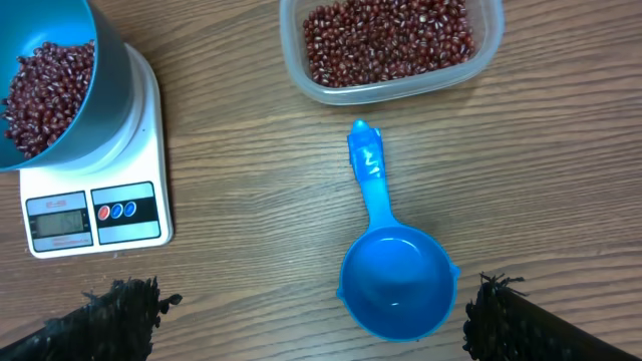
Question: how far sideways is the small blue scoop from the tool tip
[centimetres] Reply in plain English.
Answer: Seen from the wrist camera, the small blue scoop is offset from the fingertips by 6.9 centimetres to the right.

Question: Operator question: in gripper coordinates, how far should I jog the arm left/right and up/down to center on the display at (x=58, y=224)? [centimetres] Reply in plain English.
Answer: The alignment correction needed for the display at (x=58, y=224) in the gripper's own frame is 26.3 centimetres to the left and 10.5 centimetres down.

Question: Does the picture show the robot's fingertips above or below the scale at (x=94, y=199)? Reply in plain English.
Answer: The robot's fingertips appear below the scale at (x=94, y=199) in the picture.

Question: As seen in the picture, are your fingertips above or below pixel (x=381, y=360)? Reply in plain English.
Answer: In the picture, the fingertips are above pixel (x=381, y=360).

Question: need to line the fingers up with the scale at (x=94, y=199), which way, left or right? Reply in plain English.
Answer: To grasp the scale, the jaws have to slide left.

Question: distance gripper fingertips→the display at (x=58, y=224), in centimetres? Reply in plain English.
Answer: The display at (x=58, y=224) is located 34.9 centimetres from the end effector's fingertips.

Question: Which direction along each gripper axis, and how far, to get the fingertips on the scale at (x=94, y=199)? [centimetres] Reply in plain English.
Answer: Using the gripper's own axes, the move from the fingertips to the scale at (x=94, y=199) is 22.2 centimetres to the left, 8.0 centimetres down and 20.9 centimetres forward.

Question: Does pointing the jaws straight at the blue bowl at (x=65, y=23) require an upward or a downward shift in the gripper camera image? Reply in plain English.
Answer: Pointing the TCP at the blue bowl at (x=65, y=23) means moving it in the image up.

